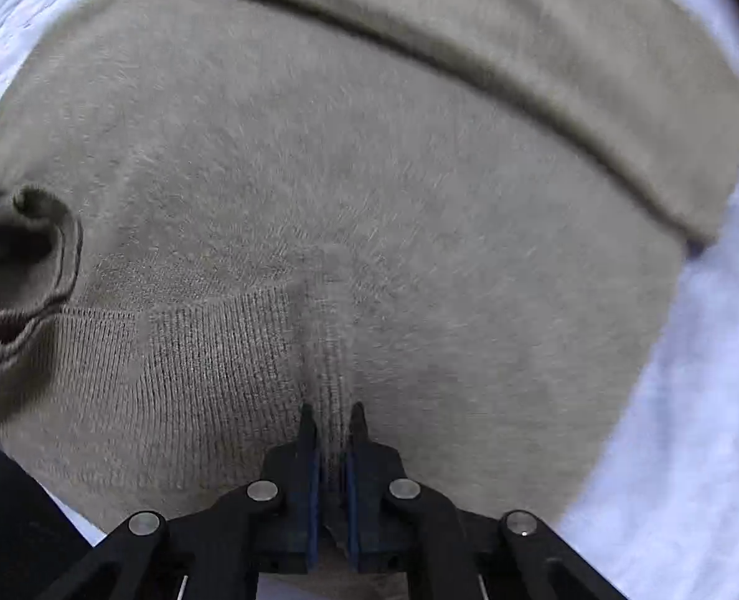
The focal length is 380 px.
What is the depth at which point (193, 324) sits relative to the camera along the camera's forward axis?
0.123 m

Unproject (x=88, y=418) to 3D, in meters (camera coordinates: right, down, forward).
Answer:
(-0.107, 0.045, 0.111)

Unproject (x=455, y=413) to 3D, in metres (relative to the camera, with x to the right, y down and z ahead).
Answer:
(0.030, 0.039, 0.126)

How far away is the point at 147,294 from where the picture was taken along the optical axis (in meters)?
0.125

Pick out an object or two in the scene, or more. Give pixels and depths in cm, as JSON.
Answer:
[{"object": "sweater", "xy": [370, 175], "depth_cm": 13.8}]

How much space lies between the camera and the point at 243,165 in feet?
0.446

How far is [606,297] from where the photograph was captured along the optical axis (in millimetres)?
138

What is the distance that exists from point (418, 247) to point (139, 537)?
0.397ft

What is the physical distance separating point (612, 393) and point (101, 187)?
0.776 feet

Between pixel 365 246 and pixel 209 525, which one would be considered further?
pixel 365 246

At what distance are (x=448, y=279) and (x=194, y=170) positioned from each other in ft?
0.350

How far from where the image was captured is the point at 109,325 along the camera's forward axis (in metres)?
0.120

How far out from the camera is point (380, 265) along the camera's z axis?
13.2cm

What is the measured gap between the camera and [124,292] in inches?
4.86

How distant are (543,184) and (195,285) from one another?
143 mm

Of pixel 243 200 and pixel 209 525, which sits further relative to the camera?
pixel 243 200

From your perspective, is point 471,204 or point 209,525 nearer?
point 209,525

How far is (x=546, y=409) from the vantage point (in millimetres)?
130
